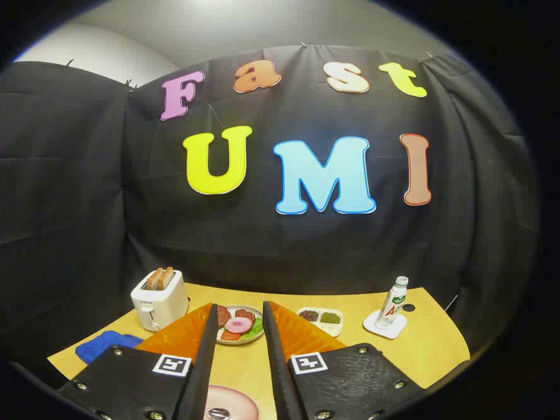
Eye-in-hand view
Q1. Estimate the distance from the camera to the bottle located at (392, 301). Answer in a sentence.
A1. The estimated depth of the bottle located at (392, 301) from the camera is 0.451 meters.

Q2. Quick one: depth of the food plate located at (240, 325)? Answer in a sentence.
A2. The range from the camera to the food plate located at (240, 325) is 0.469 meters.

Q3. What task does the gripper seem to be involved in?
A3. It seems to be facing a tabletop set with food and kitchen items, perhaps for a breakfast-style handling task, though it isn't clearly holding anything yet.

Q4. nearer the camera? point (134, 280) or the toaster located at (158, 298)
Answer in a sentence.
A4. In the comparison between point (134, 280) and the toaster located at (158, 298), the closer to the camera is the toaster located at (158, 298).

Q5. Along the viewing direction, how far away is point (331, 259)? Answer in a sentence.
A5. Measured from the camera, point (331, 259) is 0.712 meters away.

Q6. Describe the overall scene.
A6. A two-fingered gripper with orange parts and square black-and-white markers reaches toward a light wooden tabletop holding a white toaster with bread, a blue cloth, food on a plate, a divided tray and a bottle. Behind it hangs a dark curtain decorated with large colourful letters spelling "Fast UMI".

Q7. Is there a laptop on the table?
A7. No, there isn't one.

